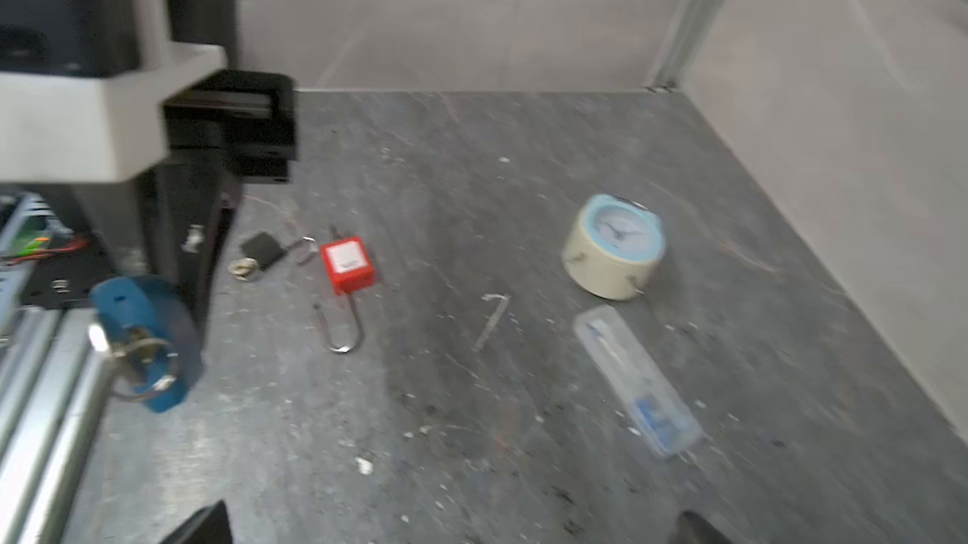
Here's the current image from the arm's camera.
**Question:** Moving the alarm clock at (613, 250) horizontally to reach the blue padlock at (145, 319): right or left?
**Answer:** left

**Question:** If the gripper travels 0.2 m the way it's pointing, do its fingertips pass the point level with the alarm clock at (613, 250)? True or false?
**Answer:** false

**Question:** With the blue padlock at (145, 319) as the destination, does the alarm clock at (613, 250) travel closer to the camera or farther from the camera?
**Answer:** closer

